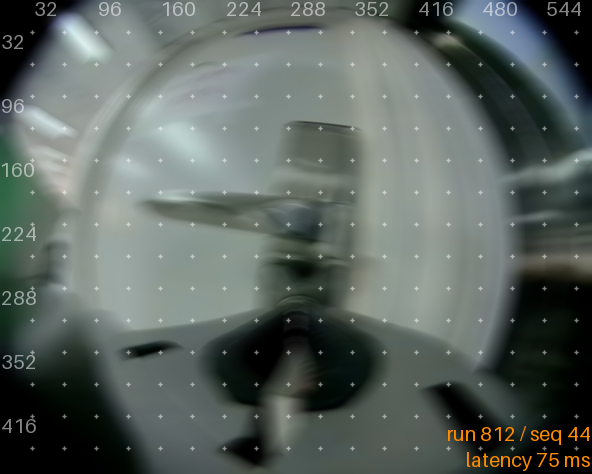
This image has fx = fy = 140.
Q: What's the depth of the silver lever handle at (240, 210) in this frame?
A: 6.7 cm
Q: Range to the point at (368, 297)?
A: 10.0 cm
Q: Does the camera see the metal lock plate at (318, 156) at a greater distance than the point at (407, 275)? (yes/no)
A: yes
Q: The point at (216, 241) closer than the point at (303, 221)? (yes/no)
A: no
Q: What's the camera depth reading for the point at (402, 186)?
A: 9.6 cm
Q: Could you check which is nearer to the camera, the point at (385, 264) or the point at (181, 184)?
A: the point at (385, 264)
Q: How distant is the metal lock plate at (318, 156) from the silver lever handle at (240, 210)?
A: 10.6 cm
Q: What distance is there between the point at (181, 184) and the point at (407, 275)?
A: 26.4 cm
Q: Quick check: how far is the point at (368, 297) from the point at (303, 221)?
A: 8.4 cm
